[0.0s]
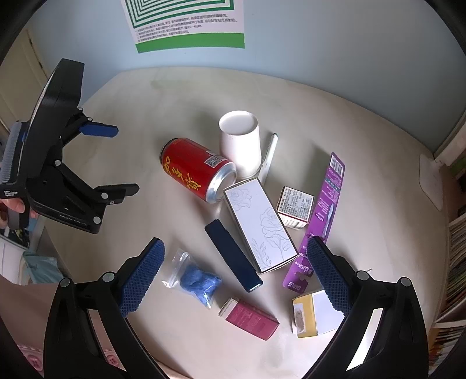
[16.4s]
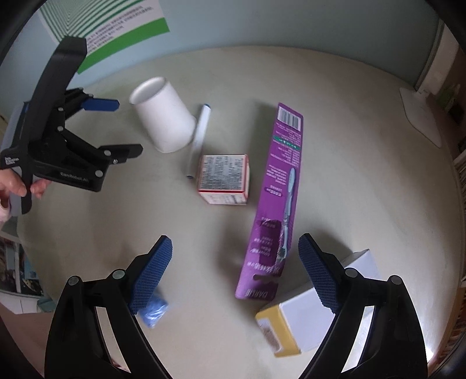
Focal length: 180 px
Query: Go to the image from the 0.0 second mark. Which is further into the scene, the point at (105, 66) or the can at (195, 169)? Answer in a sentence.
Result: It would be the point at (105, 66).
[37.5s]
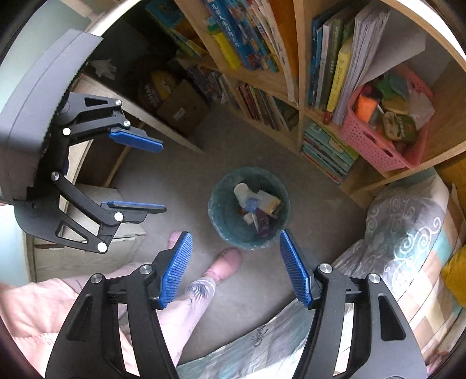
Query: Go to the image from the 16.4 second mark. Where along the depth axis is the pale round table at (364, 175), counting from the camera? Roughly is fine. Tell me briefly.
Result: Approximately 181 mm.
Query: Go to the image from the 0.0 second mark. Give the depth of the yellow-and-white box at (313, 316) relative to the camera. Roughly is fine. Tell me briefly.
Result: Close to 156 mm.
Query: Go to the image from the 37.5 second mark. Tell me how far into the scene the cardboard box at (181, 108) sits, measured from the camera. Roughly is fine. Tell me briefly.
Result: Roughly 728 mm.
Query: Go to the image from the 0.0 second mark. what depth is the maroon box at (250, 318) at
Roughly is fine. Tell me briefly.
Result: Roughly 165 mm.
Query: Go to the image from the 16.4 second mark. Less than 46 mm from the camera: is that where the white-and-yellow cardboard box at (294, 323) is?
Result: no
